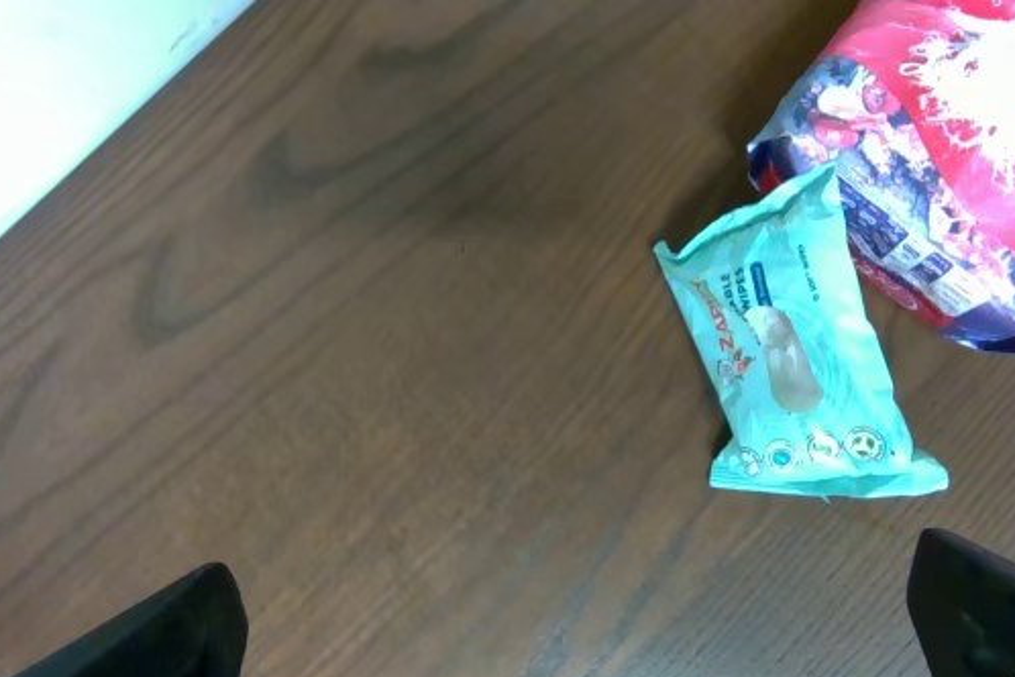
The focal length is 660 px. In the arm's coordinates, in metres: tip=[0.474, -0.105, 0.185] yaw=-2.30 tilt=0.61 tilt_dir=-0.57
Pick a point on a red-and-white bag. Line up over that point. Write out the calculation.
Red-and-white bag: pixel (1011, 164)
Spot straight below the gripper: (607, 521)
Gap right in the picture ≈ 0.142 m
Gap up in the picture ≈ 0.124 m
Picture right, in the arm's axes = (cos(yaw), sin(yaw)) = (cos(-2.30), sin(-2.30)) = (-0.666, -0.746)
Picture up, in the arm's axes = (-sin(yaw), cos(yaw)) = (0.746, -0.666)
Move = gap right · picture right + gap up · picture up = 0.142 · (-0.666, -0.746) + 0.124 · (0.746, -0.666) = (-0.002, -0.189) m
New position = tip + move = (0.474, -0.105) + (-0.002, -0.189) = (0.472, -0.294) m
Distance to move = √((-0.002)² + (-0.189)²) = 0.189 m
Lined up before the move (within 0.02 m)? 0.189 ≥ 0.02, so no
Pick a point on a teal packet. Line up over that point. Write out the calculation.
Teal packet: pixel (797, 347)
Spot straight below the gripper: (607, 521)
Gap right in the picture ≈ 0.072 m
Gap up in the picture ≈ 0.066 m
Picture right, in the arm's axes = (cos(yaw), sin(yaw)) = (cos(-2.30), sin(-2.30)) = (-0.666, -0.746)
Picture up, in the arm's axes = (-sin(yaw), cos(yaw)) = (0.746, -0.666)
Move = gap right · picture right + gap up · picture up = 0.072 · (-0.666, -0.746) + 0.066 · (0.746, -0.666) = (0.001, -0.098) m
New position = tip + move = (0.474, -0.105) + (0.001, -0.098) = (0.475, -0.203) m
Distance to move = √(0.001² + (-0.098)²) = 0.098 m
Lined up before the move (within 0.02 m)? 0.098 ≥ 0.02, so no
